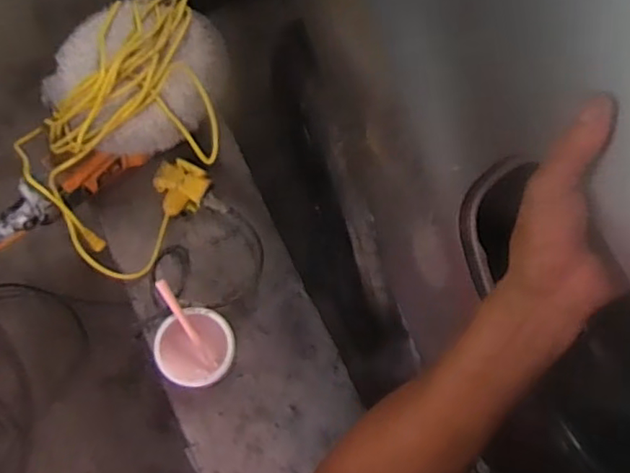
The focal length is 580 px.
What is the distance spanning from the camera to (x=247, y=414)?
0.818m

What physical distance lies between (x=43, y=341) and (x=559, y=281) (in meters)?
1.318

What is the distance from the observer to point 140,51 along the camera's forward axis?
75.9 centimetres

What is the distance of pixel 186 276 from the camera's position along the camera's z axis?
863mm

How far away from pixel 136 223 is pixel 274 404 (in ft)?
1.096

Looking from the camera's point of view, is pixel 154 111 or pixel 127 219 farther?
pixel 127 219

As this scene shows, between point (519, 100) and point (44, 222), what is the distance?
0.685 metres

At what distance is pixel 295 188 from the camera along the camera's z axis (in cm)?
132.2

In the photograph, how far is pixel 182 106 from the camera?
76.5cm

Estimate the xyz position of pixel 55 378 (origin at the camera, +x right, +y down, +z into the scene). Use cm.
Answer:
(-60.8, 33.1, 134.2)

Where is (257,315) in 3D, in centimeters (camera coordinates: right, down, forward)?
(-8.5, 11.8, 85.9)

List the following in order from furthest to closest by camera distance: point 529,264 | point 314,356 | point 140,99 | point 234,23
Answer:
1. point 234,23
2. point 314,356
3. point 140,99
4. point 529,264

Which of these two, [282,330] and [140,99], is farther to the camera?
[282,330]

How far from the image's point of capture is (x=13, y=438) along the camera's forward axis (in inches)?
52.42

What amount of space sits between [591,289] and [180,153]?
2.097ft

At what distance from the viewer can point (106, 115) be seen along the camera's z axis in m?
0.744

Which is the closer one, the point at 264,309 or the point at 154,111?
the point at 154,111

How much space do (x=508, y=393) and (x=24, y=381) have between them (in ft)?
4.338

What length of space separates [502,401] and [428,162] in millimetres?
202

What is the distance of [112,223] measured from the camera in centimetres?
86.9

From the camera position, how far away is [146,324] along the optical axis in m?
0.829

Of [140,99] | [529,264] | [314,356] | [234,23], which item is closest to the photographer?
[529,264]

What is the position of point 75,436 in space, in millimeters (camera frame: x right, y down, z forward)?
(-569, 475, 1360)
